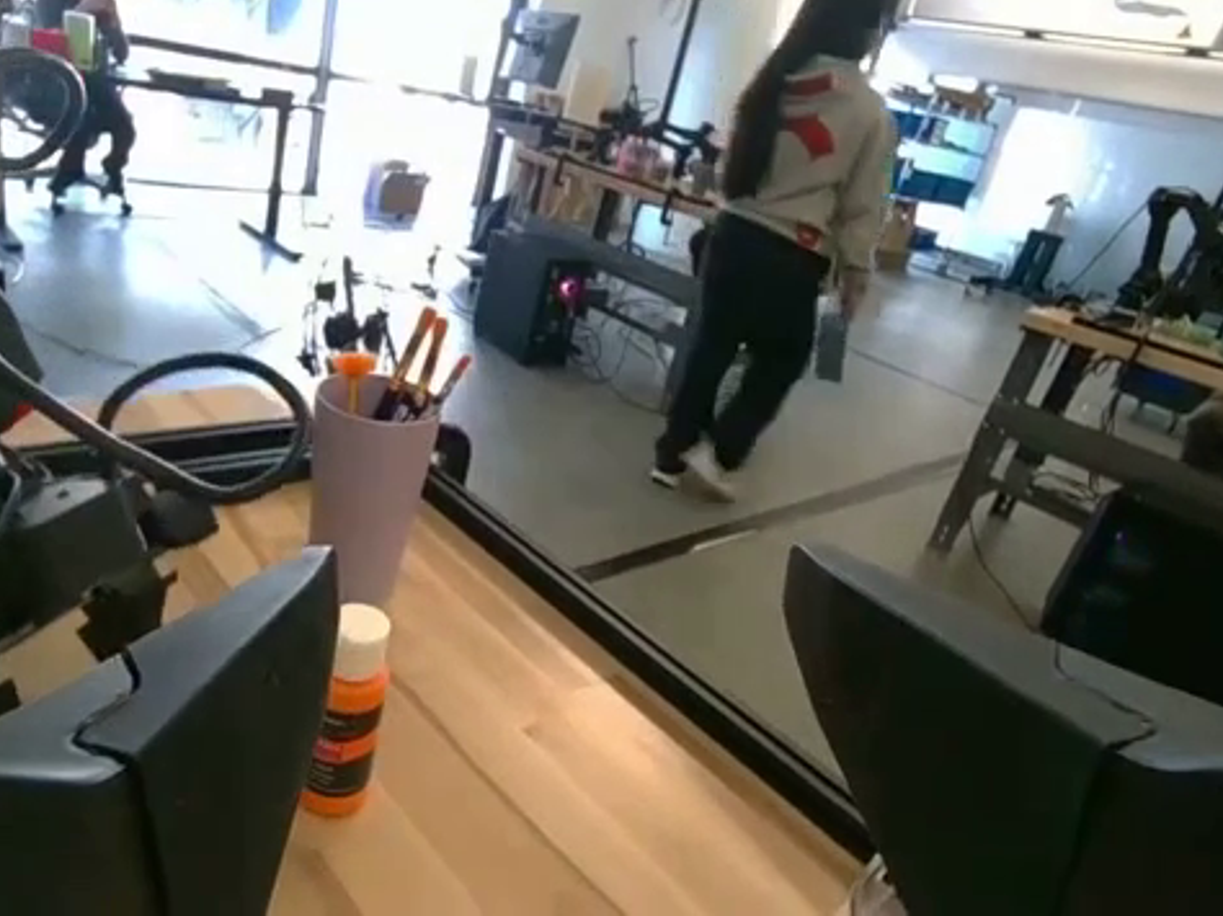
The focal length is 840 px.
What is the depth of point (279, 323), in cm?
339.6
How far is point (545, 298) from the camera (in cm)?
349.8
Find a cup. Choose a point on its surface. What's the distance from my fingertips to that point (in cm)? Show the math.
Where the fingertips would meet: pixel (585, 587), depth: about 10.9 cm
Cup: pixel (372, 452), depth: about 48.1 cm
Forward = object depth - fingertip depth = 48.1 - 10.9 = 37.2 cm
Right of the fingertips: about -8.5 cm
Down from the fingertips: about -1.4 cm
Straight-line distance = sqrt(forward^2 + right^2 + down^2) = sqrt(37.2^2 + (-8.5)^2 + (-1.4)^2) = 38.2 cm
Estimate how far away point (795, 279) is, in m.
2.37
